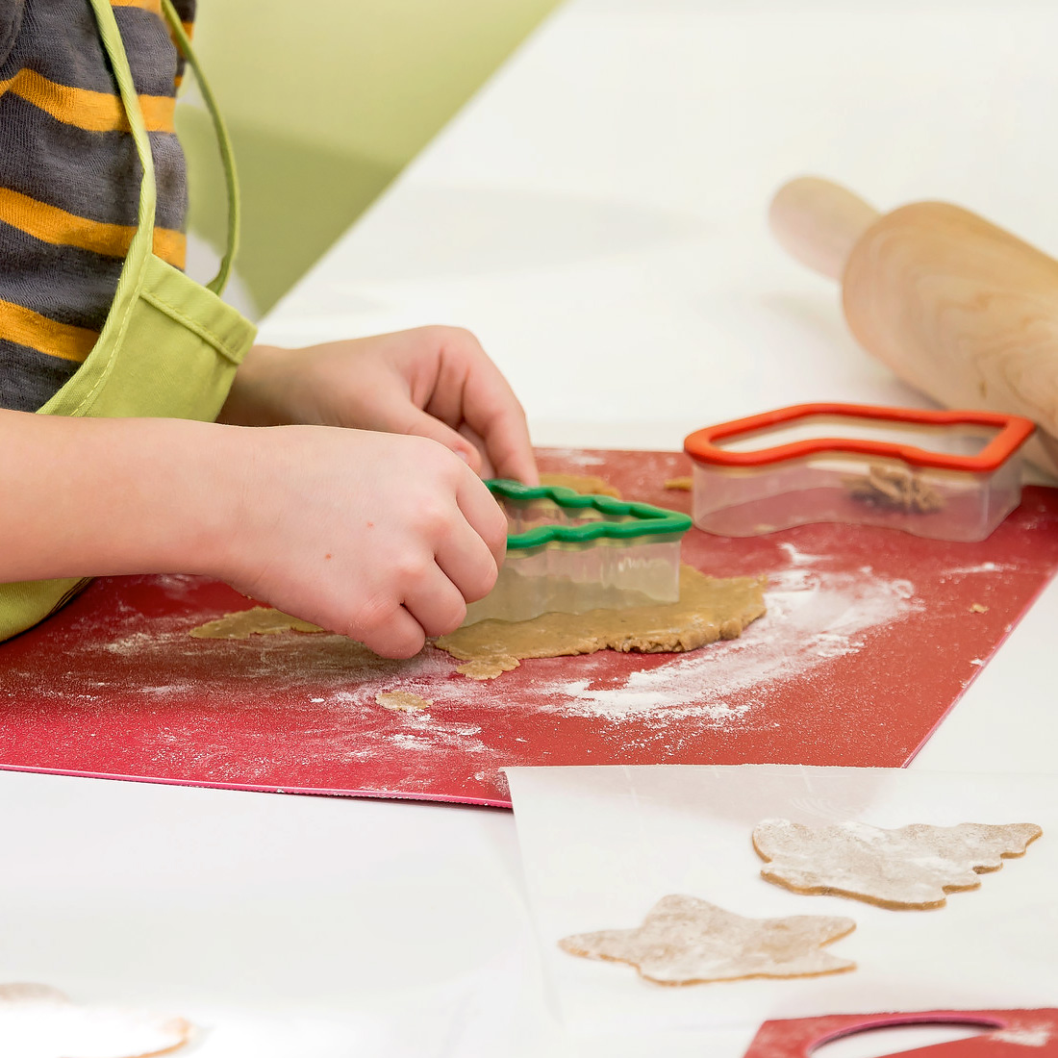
The estimated length of the plastic cookie cutter seen at column 858, row 471 is 11.0 cm.
The green cookie cutter seen at column 592, row 529 is at a depth of 56.6 cm.
Of the plastic cookie cutter seen at column 858, row 471 and the christmas tree cookie cutter seen at column 580, row 554, nearest the camera position is the christmas tree cookie cutter.
